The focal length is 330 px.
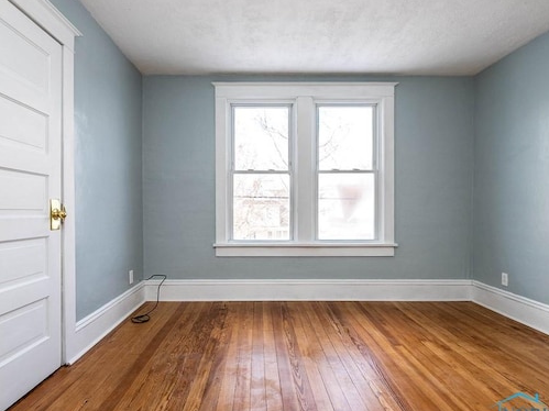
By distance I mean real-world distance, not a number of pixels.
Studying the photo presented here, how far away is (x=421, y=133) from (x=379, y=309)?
2031mm

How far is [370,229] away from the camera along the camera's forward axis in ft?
12.8

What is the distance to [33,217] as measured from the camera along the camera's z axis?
1836 mm

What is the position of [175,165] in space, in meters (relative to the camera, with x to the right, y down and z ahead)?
(-1.13, -0.45, 3.70)

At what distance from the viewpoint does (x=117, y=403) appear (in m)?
1.69

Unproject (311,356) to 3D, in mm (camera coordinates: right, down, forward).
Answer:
(258, 1057, 2290)

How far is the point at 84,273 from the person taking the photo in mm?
2345

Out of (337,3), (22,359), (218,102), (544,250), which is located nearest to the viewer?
(22,359)

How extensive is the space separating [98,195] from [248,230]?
170 centimetres

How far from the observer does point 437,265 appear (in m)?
3.82

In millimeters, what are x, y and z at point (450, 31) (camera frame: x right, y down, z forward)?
(1478, -1468, 2851)

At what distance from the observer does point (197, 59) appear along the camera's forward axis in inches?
131

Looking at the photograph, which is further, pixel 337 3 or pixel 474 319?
pixel 474 319

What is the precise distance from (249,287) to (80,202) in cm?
202

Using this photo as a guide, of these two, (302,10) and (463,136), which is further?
(463,136)

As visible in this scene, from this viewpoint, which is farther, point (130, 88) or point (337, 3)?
point (130, 88)

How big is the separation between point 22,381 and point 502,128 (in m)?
4.35

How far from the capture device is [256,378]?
1.97 m

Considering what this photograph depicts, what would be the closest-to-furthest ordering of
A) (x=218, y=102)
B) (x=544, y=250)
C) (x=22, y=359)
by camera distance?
1. (x=22, y=359)
2. (x=544, y=250)
3. (x=218, y=102)

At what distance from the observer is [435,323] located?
303cm

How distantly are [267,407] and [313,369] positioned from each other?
0.50 metres

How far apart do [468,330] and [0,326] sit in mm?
3331

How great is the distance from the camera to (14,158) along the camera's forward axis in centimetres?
169
